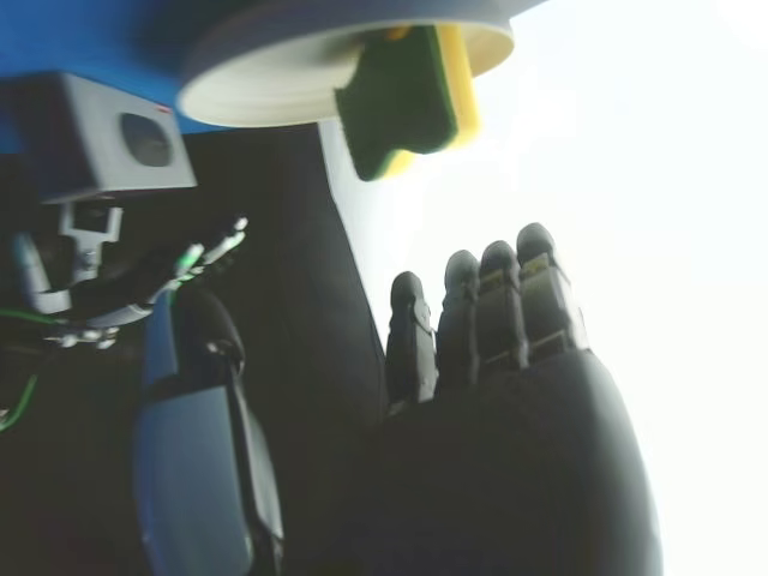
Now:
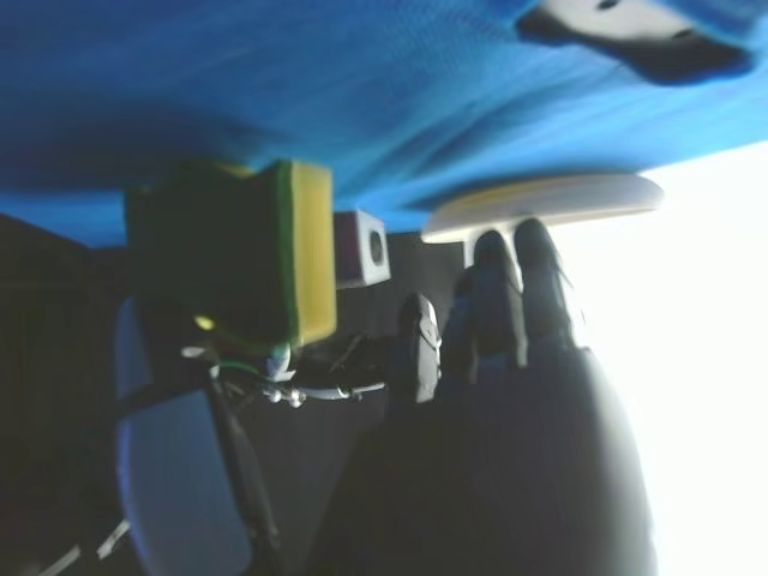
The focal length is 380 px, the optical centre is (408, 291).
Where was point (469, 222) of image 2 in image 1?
[211, 63]
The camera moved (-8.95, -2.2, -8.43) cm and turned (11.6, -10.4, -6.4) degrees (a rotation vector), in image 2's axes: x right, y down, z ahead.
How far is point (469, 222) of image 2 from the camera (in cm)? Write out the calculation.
In image 1: (211, 63)
Lens distortion: too large to triangulate
Estimated depth ≈ 27.6 cm
